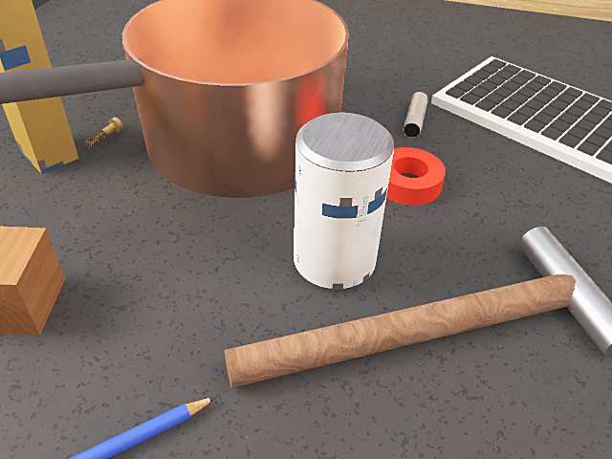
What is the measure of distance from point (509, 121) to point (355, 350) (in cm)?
34.2

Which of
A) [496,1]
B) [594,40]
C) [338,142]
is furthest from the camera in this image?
[496,1]

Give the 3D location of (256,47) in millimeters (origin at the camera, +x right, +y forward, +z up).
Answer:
(-54, 629, 198)

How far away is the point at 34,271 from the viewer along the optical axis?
0.399m

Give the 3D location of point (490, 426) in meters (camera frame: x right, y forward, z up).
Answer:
(0.117, 0.368, -0.126)

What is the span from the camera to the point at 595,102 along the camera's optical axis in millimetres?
634

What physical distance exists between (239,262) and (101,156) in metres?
0.202

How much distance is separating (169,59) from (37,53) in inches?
5.70

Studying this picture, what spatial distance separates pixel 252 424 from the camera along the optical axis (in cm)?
36.5

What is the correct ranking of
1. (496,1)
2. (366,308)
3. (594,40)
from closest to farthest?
1. (366,308)
2. (594,40)
3. (496,1)

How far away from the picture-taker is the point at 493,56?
2.435 feet

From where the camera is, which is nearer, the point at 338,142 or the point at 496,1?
the point at 338,142

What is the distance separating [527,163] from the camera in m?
0.575

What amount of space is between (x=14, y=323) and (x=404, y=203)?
0.329m

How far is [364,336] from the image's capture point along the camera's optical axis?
388 mm

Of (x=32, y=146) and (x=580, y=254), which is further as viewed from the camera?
(x=32, y=146)

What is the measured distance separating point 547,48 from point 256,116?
1.602 feet

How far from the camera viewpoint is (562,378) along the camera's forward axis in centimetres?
39.6

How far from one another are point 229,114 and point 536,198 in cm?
29.2

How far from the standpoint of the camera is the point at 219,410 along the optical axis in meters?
0.371

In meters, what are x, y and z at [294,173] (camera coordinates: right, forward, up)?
(-0.011, 0.526, 0.051)

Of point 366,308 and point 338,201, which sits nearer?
point 338,201

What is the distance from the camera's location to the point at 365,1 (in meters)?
0.862
